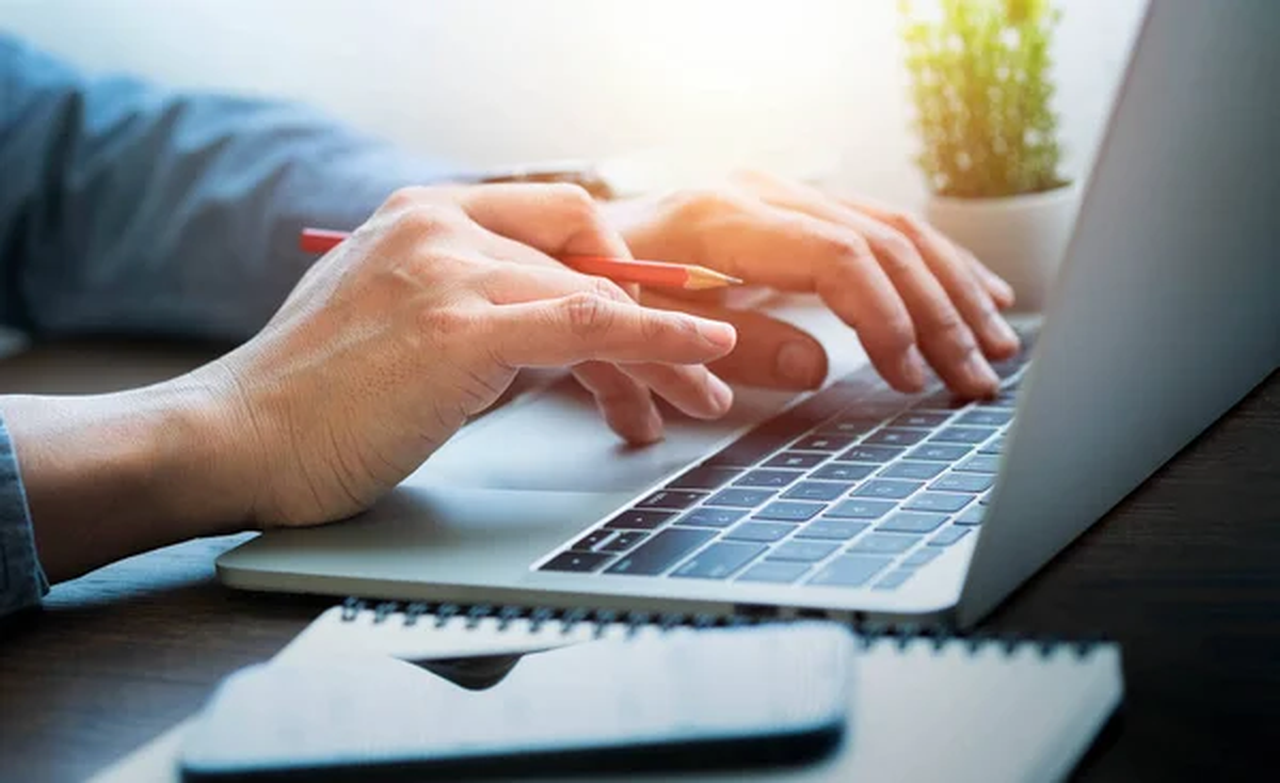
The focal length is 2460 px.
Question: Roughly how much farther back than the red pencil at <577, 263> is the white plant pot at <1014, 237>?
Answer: Something like 167 mm.

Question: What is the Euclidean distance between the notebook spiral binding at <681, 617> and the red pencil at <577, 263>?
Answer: Close to 219 mm.

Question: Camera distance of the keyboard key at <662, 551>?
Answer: Roughly 697 mm.

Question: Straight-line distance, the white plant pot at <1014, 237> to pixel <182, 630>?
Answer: approx 446 mm

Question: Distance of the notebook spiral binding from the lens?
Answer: Close to 652 mm.

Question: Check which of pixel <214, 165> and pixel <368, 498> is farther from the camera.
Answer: Pixel <214, 165>, it's more distant.

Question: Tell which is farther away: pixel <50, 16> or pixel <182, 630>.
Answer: That would be pixel <50, 16>.

